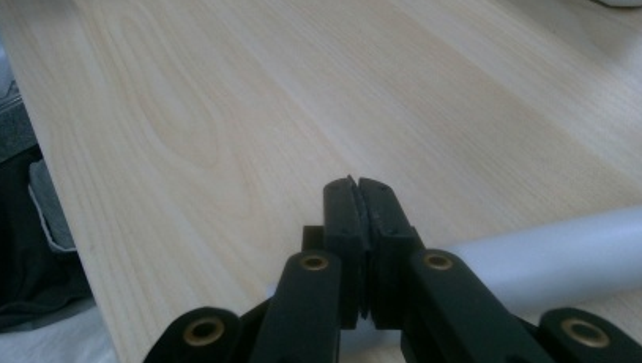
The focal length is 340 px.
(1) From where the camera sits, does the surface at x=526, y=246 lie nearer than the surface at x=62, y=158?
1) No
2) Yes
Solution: 2) Yes
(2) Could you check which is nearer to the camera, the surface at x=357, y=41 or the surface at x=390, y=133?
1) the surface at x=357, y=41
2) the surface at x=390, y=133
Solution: 2) the surface at x=390, y=133
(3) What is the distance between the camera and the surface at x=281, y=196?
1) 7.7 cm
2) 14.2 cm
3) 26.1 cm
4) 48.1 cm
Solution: 2) 14.2 cm
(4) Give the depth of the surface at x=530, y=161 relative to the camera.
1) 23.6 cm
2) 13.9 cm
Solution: 2) 13.9 cm
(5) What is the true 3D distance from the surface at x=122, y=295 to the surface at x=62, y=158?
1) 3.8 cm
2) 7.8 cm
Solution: 2) 7.8 cm
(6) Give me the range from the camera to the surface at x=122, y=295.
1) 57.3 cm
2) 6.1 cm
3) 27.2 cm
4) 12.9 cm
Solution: 4) 12.9 cm
